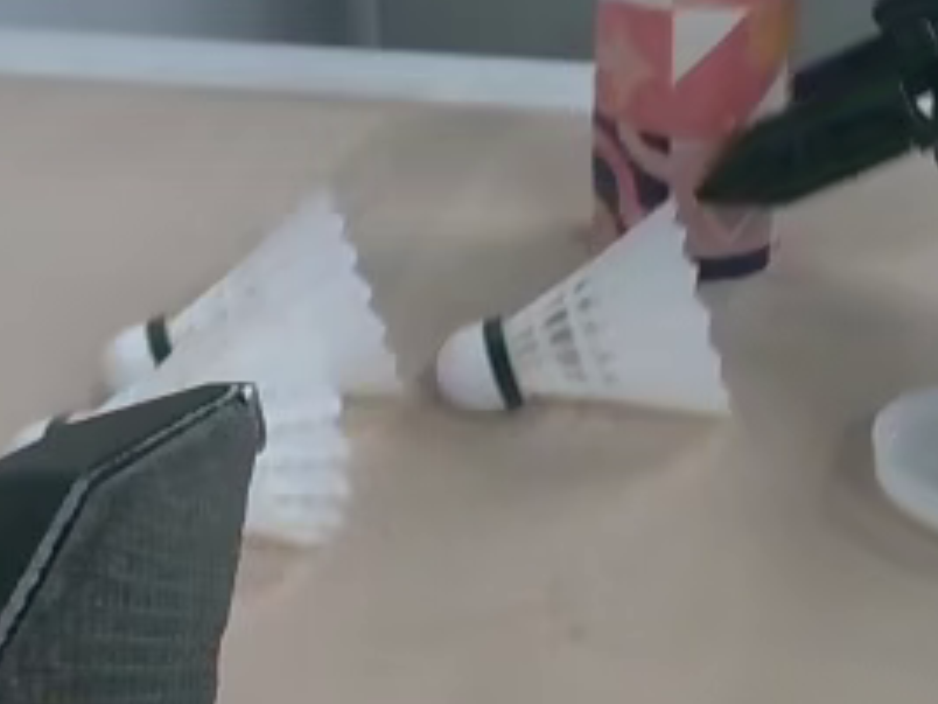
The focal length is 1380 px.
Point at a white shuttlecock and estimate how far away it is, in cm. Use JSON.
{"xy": [624, 337], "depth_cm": 36.6}
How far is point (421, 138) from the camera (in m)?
0.602
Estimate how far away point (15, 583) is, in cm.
6.6
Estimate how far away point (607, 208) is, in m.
0.473
